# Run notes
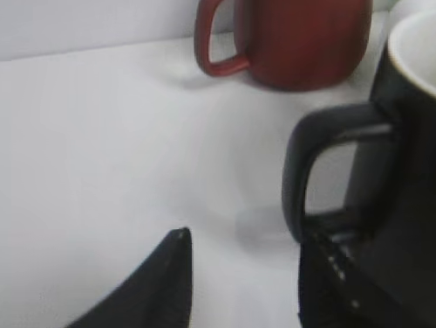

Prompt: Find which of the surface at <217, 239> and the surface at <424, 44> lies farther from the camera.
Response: The surface at <217, 239>.

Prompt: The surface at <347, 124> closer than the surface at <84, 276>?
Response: Yes.

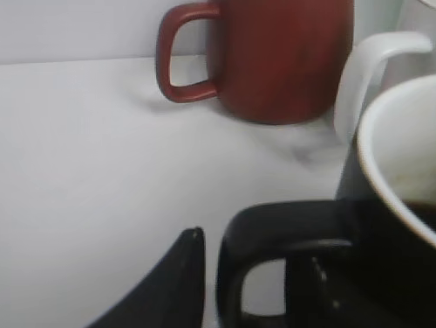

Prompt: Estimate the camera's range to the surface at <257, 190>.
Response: 20 cm.

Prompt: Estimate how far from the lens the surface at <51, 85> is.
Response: 29 cm.

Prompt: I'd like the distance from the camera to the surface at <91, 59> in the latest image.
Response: 33 cm.

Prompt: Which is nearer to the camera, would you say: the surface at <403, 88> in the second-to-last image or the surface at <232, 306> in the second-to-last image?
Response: The surface at <403, 88> in the second-to-last image.

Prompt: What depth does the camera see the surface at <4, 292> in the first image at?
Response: 17 cm.

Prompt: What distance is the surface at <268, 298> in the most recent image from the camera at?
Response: 16 cm.

